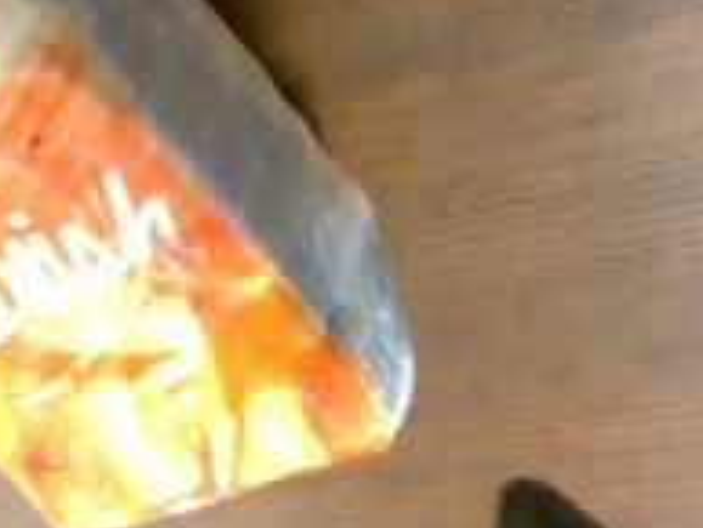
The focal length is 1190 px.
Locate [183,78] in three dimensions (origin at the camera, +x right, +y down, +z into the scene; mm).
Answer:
(-15, -17, 107)

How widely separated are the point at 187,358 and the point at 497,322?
0.152 ft

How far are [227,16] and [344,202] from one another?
0.077ft

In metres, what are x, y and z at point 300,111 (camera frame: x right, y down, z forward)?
(-0.006, -0.017, 0.133)

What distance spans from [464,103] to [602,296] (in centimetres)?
3.0

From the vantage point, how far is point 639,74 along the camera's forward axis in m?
0.127

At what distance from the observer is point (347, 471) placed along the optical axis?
0.168m

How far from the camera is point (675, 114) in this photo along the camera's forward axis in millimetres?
130

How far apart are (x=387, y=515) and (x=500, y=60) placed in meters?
0.073

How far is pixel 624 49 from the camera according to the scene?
12.5 cm

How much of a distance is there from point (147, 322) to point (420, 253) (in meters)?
0.041

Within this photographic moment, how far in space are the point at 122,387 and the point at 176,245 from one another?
0.064ft

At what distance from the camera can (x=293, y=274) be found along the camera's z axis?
113 millimetres

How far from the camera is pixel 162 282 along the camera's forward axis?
0.364 feet

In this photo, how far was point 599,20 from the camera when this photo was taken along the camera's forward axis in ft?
0.406

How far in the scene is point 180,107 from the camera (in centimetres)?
10.5

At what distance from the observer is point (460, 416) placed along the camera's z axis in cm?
16.0

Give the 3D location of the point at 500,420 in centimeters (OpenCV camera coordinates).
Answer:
(1.8, 1.9, 16.0)
